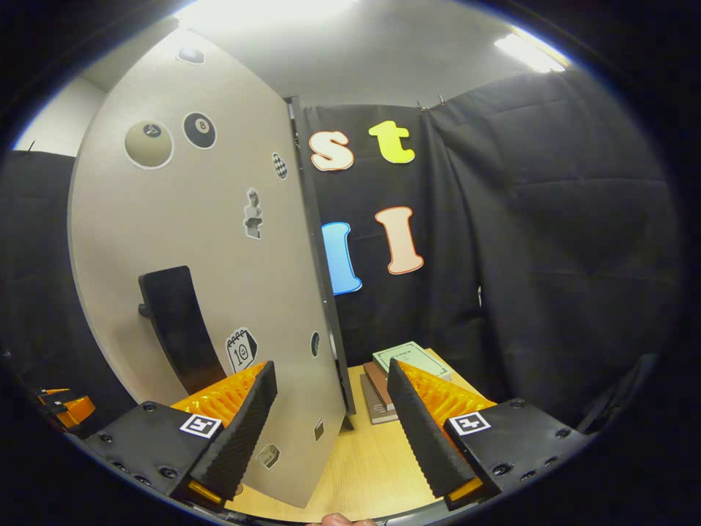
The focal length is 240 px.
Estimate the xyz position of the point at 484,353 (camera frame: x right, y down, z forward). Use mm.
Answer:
(582, 426, 803)

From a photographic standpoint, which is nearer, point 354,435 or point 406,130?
point 354,435

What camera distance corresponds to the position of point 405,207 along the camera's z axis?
88.0 centimetres

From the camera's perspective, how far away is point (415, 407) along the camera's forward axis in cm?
8.8

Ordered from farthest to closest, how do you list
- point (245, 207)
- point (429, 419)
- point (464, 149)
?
1. point (464, 149)
2. point (245, 207)
3. point (429, 419)

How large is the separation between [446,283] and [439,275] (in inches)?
2.13

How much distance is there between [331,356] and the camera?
40.3cm

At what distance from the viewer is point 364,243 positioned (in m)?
0.844

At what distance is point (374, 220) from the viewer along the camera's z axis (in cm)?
85.5

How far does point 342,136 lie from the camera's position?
841 millimetres

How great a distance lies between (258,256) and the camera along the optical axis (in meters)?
0.228

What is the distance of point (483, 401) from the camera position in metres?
0.081

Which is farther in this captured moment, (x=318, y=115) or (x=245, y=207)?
(x=318, y=115)

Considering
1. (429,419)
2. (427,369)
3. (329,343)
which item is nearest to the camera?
(429,419)

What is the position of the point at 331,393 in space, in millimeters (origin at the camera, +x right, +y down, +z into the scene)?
(-31, 275, 369)

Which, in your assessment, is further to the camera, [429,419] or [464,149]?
[464,149]

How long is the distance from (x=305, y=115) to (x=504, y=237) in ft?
3.231

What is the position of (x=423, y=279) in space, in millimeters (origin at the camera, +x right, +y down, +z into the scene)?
(289, 72, 888)

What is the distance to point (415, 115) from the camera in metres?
0.906

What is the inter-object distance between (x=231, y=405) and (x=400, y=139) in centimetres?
110.8

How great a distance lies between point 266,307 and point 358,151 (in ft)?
2.810

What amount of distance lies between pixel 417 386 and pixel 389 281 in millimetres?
768

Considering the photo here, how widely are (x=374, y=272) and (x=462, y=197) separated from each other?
50.8cm
